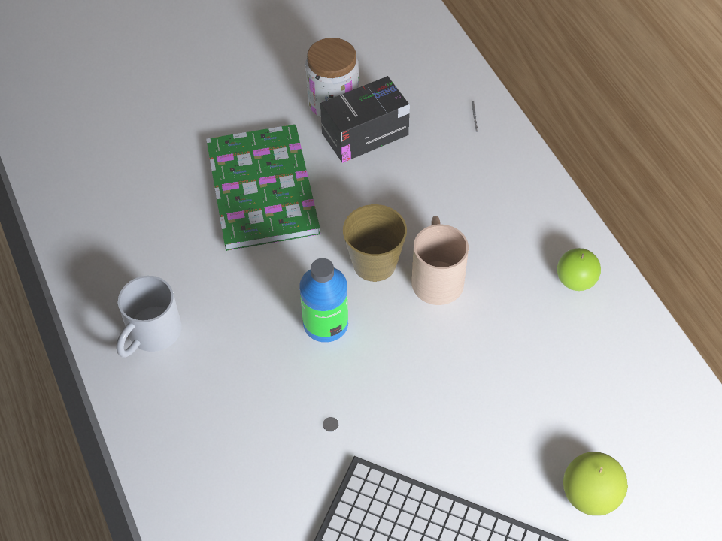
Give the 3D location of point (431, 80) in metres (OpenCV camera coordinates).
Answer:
(0.115, -0.311, 1.829)

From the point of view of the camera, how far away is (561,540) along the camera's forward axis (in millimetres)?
1378

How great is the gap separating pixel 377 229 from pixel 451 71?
0.373 meters

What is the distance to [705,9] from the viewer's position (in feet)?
5.527

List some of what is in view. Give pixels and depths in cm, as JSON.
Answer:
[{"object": "cup", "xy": [374, 239], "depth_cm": 162.9}, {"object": "bottle", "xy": [324, 301], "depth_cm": 147.2}]

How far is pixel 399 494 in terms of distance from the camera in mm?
1410

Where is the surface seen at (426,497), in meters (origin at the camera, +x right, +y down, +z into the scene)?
(0.082, 0.286, 1.407)

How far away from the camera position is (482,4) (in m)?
2.420

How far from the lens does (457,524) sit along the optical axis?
4.553ft

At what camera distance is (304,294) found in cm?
148.1

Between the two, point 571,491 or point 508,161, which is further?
point 508,161

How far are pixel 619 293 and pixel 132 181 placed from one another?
74.7cm

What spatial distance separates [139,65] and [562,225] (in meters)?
0.743

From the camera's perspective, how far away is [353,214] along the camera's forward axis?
1575 mm

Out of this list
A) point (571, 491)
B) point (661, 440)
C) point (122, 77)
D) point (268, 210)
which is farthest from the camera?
point (122, 77)

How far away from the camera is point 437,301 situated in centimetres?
158.0

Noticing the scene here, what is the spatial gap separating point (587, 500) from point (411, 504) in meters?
0.217

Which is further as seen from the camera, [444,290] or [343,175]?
[343,175]
